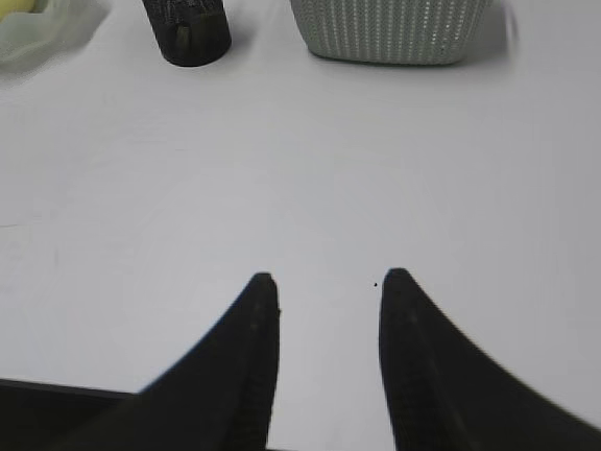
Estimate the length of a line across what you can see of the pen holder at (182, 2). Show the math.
Physical size ≈ 7.2 cm
Edges: (150, 23), (222, 7)
Size in the image = sqrt((222 - 150)^2 + (23 - 7)^2) = 74 px
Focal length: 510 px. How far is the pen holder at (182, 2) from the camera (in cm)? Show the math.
Depth = focal length * physical size / size in the image = 510 * 7.2 / 74 = 49.6 cm
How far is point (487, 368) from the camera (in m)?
0.080
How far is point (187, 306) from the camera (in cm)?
36.5
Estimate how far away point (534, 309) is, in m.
0.350
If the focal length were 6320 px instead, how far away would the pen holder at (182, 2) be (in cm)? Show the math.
Depth = focal length * physical size / size in the image = 6320 * 7.2 / 74 = 614.9 cm
